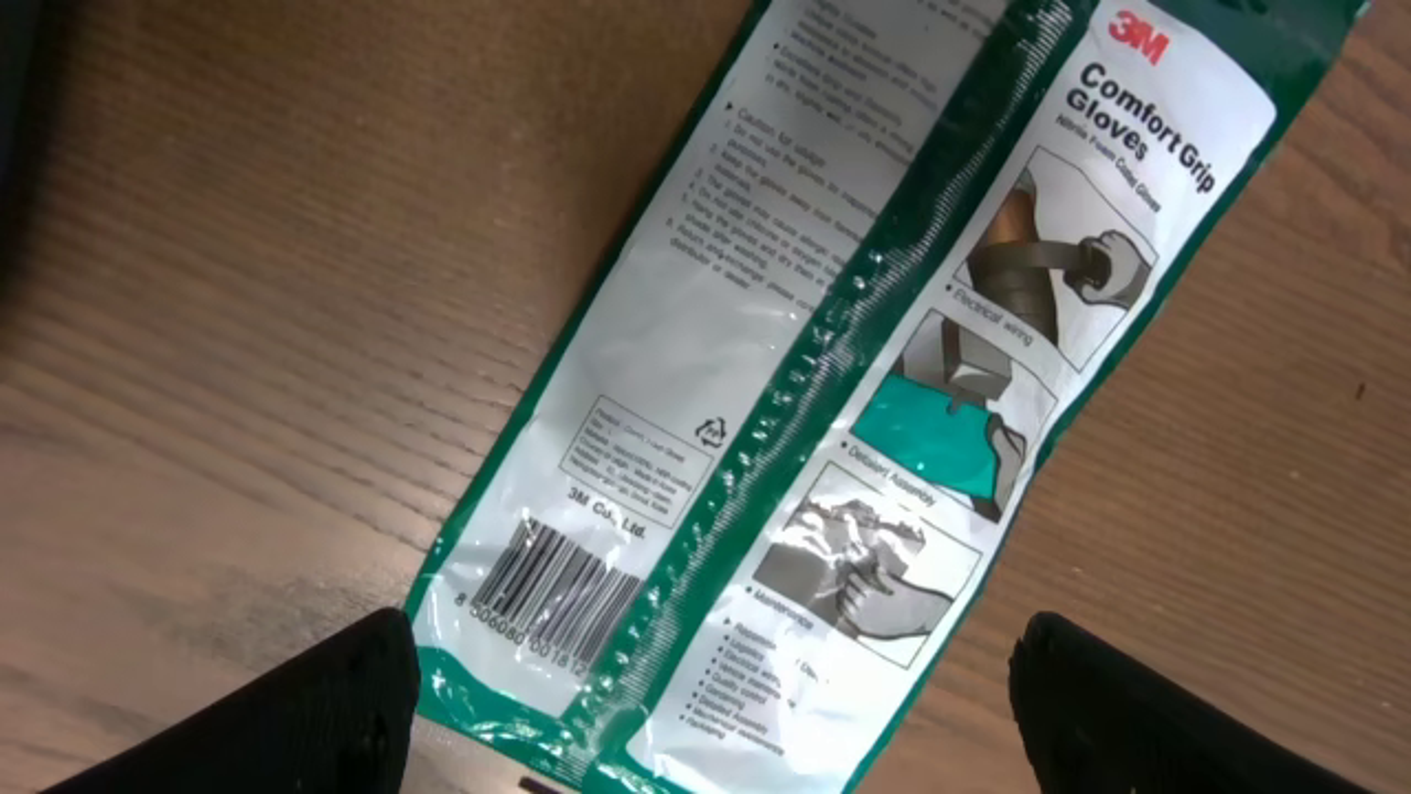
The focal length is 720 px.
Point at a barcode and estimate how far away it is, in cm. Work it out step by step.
Pixel: (552, 598)
Opposite edges: (496, 563), (611, 631)
Size in pixels = sqrt((611 - 496)^2 + (631 - 563)^2) = 134 px
True size: about 3.6 cm
Distance from the camera = focal length * true size / size in pixels = 720 * 3.6 / 134 = 19.3 cm
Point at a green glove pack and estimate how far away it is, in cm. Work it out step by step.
Pixel: (957, 168)
Opposite edges: (646, 196), (1044, 457)
Size in pixels = sqrt((1044 - 646)^2 + (457 - 196)^2) = 476 px
True size: about 12.7 cm
Distance from the camera = focal length * true size / size in pixels = 720 * 12.7 / 476 = 19.2 cm
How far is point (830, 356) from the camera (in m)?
0.184
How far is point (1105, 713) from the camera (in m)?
0.074
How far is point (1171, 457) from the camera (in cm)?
21.9
